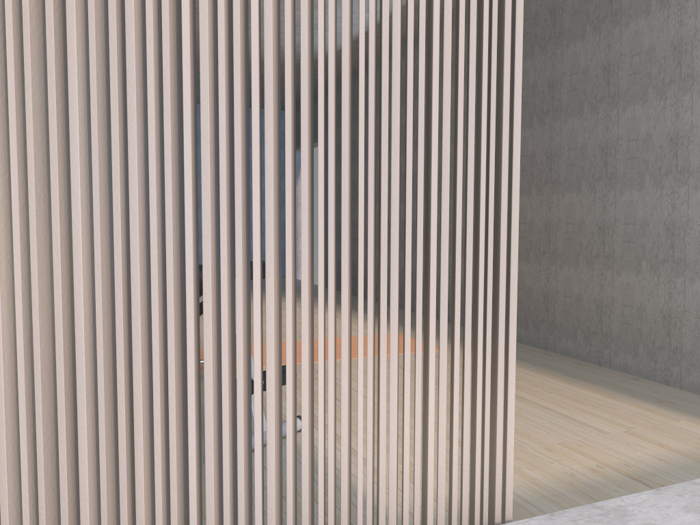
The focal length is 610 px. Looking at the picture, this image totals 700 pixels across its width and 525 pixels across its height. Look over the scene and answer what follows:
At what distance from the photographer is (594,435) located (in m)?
2.64

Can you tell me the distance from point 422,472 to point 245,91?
0.88 meters

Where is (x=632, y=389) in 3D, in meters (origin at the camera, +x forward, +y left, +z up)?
(3.37, -1.57, -0.70)

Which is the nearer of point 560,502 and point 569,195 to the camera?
point 560,502

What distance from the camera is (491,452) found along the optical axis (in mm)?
1385

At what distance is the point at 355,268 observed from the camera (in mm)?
7534

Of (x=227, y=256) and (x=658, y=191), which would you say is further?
(x=658, y=191)

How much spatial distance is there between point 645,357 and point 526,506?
2.00 meters

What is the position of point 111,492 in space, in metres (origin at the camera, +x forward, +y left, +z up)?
(1.05, 0.41, -0.40)

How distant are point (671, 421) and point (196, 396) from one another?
8.30 feet

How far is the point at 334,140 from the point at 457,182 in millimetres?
282

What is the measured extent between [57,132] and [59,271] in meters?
0.22

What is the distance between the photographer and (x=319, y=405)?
1169 mm

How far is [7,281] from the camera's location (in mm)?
964

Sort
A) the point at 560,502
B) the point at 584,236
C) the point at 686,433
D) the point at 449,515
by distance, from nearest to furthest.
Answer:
the point at 449,515 < the point at 560,502 < the point at 686,433 < the point at 584,236

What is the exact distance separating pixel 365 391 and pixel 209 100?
2482 millimetres

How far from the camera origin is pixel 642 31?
3.54 meters

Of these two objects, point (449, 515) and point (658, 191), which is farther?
point (658, 191)

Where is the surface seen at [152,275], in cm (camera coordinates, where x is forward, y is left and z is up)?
(104, 34, -2)

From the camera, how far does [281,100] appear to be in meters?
9.24

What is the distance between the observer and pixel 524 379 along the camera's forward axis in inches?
140

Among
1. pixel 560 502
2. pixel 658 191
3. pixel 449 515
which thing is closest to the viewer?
pixel 449 515

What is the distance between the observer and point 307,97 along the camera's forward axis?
1123mm
